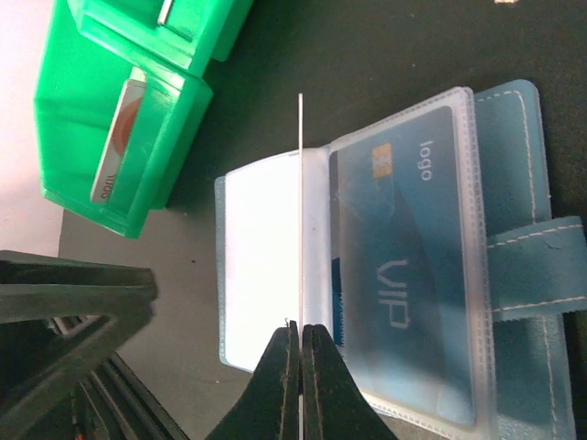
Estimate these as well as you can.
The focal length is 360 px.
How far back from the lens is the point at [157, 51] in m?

0.205m

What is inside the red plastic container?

The plastic container is green, not red, and a whitish item with a brownish patch is visible in it.

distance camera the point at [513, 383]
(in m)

0.100m

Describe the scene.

An open blue card holder with clear sleeves lies on a dark surface, with a card in one sleeve and a white insert in the other. A bright green plastic container sits at the upper left. Dark gripper parts reach in from the left and bottom edges, and a thin upright rod or edge runs up the middle.

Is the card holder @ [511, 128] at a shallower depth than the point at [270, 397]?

No

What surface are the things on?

A dark, flat surface.

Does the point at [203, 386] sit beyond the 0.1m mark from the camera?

Yes

